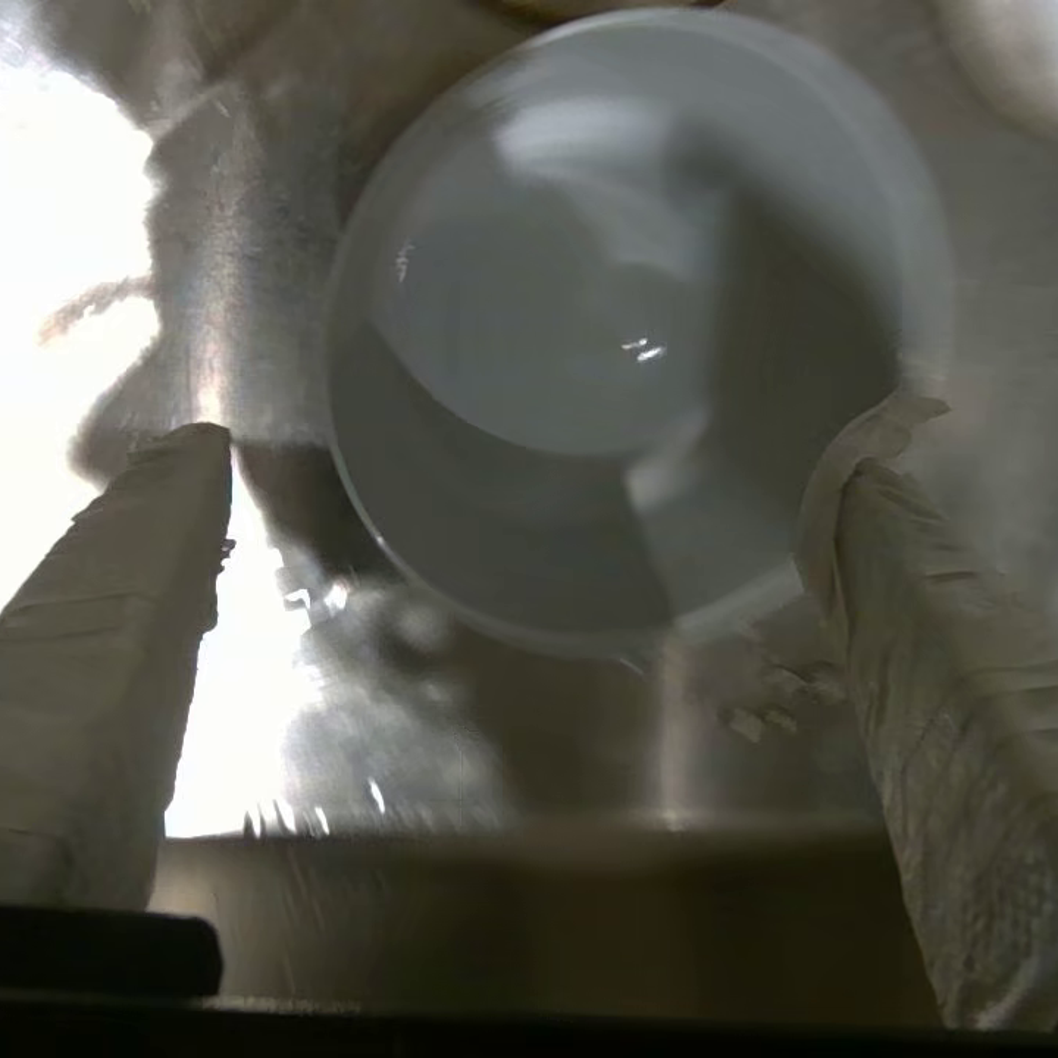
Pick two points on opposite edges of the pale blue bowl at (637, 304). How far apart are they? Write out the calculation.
True span ≈ 15.5 cm
Edges: (426, 583), (828, 55)
Apparent span = √((828 - 426)² + (583 - 55)²) = 664 px
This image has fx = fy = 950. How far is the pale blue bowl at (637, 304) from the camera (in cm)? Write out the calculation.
Depth = focal length × true span / apparent span = 950 × 15.5 / 664 = 22.2 cm
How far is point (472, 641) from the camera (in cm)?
25.2
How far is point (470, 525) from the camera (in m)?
0.24
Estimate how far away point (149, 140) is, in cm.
19.9
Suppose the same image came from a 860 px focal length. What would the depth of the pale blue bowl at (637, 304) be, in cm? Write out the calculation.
Depth = focal length × true span / apparent span = 860 × 15.5 / 664 = 20.1 cm
